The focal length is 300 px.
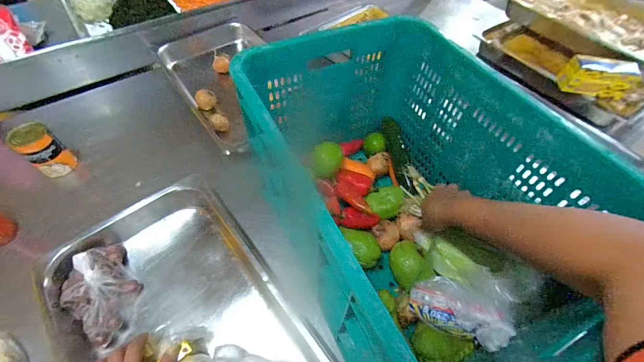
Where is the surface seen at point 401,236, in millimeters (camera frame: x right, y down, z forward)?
(144, 101, 535)

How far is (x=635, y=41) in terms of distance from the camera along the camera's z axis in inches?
28.24

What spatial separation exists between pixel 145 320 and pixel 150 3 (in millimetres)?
1013

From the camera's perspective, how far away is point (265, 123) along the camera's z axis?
1.743ft

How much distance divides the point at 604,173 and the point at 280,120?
46.1 cm

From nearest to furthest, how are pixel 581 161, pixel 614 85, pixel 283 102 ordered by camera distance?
pixel 581 161
pixel 283 102
pixel 614 85

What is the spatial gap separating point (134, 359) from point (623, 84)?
101.8cm

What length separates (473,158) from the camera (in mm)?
491

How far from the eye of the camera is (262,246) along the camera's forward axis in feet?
2.002

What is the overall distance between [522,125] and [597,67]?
1.453 ft

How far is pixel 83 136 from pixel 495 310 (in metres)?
0.933

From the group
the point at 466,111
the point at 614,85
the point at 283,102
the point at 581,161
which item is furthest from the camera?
the point at 614,85

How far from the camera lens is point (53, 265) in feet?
1.645

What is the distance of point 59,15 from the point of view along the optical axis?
95.3cm

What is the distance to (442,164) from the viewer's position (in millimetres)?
561

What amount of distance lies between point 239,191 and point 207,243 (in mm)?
123

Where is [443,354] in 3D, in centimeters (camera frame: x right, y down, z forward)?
(17.3, 24.7, 42.0)

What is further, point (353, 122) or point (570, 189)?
point (353, 122)

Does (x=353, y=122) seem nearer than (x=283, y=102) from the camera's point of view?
No

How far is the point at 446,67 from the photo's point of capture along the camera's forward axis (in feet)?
1.580

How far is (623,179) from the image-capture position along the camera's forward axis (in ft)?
1.036

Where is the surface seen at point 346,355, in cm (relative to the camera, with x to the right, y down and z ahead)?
(3.7, 26.3, 44.7)

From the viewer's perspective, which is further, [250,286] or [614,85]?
[614,85]
